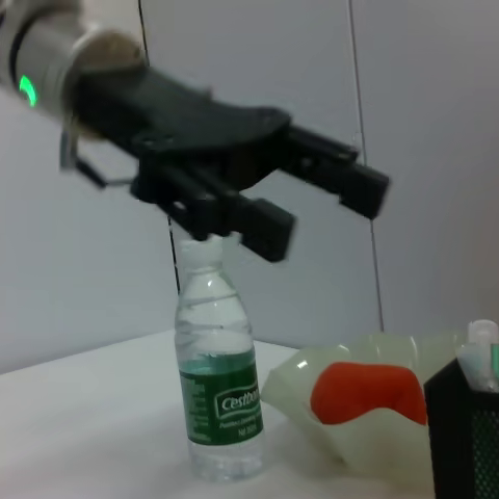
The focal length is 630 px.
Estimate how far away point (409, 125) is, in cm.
61.4
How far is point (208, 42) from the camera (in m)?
0.845
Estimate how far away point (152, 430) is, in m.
0.587
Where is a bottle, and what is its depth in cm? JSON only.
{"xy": [213, 332], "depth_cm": 45.5}
